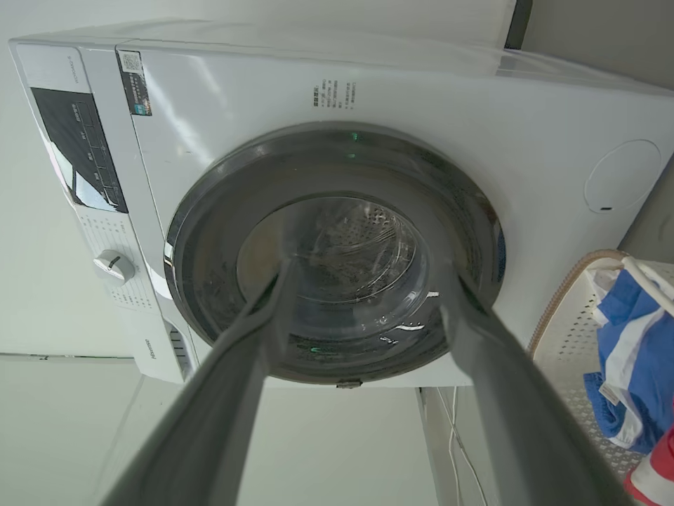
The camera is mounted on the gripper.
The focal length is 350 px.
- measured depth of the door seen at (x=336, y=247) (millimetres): 562
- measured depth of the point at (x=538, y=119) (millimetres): 402
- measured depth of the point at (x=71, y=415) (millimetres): 1410
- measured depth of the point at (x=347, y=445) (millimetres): 1323
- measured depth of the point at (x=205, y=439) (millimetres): 66
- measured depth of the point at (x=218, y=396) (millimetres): 73
